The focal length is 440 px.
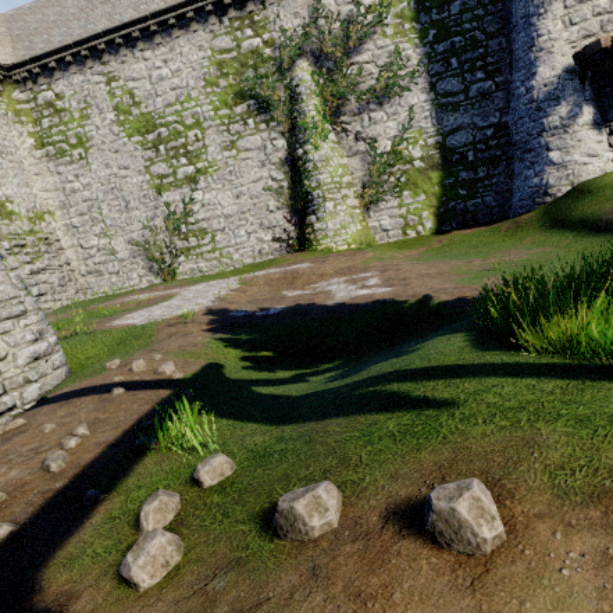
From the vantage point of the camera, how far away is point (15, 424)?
6.05 m

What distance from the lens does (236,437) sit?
424 centimetres

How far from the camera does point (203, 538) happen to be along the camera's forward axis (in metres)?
2.60

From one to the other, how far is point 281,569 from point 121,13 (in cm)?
2646

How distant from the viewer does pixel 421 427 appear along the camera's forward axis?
280 centimetres

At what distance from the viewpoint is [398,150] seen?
21.3 meters

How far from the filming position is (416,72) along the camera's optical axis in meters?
20.7

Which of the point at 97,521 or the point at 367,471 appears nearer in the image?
the point at 367,471

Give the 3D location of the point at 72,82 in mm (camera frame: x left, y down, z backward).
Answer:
(12525, -12029, -22700)

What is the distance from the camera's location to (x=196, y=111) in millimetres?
22273

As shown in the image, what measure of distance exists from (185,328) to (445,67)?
17.6 meters

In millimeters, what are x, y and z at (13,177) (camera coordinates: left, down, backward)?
(15381, -6810, -22301)

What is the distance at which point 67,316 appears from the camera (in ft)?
56.2

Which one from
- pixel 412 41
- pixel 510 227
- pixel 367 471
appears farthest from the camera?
pixel 412 41

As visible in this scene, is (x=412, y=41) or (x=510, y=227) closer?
(x=510, y=227)

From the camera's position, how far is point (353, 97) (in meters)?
20.9

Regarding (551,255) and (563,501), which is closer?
(563,501)

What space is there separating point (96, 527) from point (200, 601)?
1425 millimetres

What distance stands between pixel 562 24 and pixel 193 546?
852 inches

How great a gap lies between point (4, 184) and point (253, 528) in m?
25.5

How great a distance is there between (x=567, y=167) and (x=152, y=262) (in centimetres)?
2003

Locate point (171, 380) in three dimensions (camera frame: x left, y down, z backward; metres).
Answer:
(2.15, 1.15, -7.05)

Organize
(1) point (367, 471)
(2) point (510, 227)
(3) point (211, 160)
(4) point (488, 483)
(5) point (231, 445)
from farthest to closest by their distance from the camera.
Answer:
(3) point (211, 160) → (2) point (510, 227) → (5) point (231, 445) → (1) point (367, 471) → (4) point (488, 483)
